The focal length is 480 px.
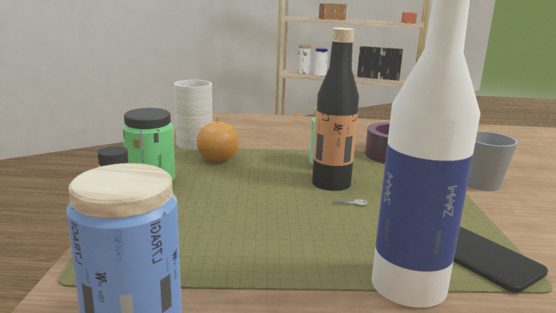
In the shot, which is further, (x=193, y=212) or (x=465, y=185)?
(x=193, y=212)

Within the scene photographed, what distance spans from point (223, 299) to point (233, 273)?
0.134 ft

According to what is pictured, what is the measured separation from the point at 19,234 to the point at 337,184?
1.817m

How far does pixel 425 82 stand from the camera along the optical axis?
0.403 meters

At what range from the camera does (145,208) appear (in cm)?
34.9

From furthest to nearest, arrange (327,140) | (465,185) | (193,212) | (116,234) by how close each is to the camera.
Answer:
1. (327,140)
2. (193,212)
3. (465,185)
4. (116,234)

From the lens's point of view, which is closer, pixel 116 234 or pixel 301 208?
pixel 116 234

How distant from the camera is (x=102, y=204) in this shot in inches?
13.29

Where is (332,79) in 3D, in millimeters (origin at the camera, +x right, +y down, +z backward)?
(76, -107, -667)

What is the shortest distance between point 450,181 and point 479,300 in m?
0.145

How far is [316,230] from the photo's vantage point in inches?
23.41

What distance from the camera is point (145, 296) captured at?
0.368 meters

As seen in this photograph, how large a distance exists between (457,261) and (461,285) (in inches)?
1.61

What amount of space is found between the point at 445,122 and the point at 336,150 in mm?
299

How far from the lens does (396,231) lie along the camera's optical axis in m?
0.444

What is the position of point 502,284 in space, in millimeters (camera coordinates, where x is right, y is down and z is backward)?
(230, 131, -491)

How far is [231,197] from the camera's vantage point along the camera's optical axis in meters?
0.677

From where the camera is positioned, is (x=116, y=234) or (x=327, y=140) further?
(x=327, y=140)

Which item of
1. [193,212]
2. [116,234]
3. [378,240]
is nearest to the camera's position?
[116,234]

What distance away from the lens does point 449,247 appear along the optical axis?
44.4 cm

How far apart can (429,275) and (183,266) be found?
250 millimetres

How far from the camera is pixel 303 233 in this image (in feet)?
1.928

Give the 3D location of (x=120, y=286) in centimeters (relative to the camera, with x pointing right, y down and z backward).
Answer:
(-11.7, 9.7, -35.7)
